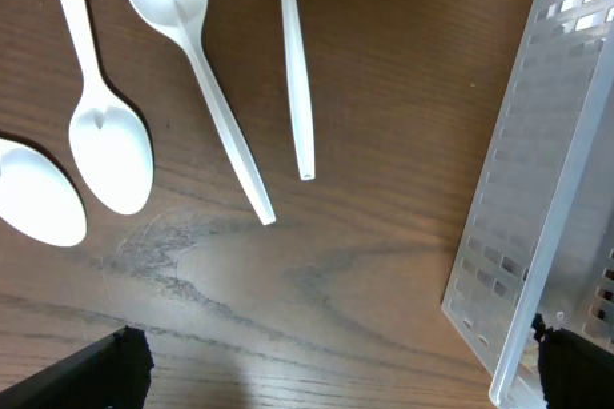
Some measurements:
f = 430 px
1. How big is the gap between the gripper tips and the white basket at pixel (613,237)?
Approximately 27 centimeters.
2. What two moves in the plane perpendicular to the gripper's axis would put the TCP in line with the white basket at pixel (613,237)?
18 centimeters to the right / 8 centimeters down.
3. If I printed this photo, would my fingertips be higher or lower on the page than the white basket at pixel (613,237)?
Lower.
